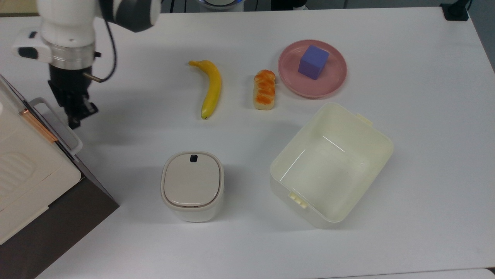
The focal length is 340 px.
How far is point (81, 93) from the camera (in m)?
0.662
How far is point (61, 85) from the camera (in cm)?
63.4
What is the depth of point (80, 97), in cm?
66.5
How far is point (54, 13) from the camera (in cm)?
53.1
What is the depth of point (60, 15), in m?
0.533
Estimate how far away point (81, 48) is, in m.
0.588
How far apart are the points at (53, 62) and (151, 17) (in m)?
0.185
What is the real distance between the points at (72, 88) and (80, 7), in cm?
16.7
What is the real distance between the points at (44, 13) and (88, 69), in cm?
12.6
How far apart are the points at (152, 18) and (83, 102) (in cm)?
21.6
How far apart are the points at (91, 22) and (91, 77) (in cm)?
12.2
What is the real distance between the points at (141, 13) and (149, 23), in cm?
3.0
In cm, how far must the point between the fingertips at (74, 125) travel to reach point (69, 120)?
2.3
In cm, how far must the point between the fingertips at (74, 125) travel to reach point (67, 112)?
4.5
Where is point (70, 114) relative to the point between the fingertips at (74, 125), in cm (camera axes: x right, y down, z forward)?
1.1, -2.2, -4.1
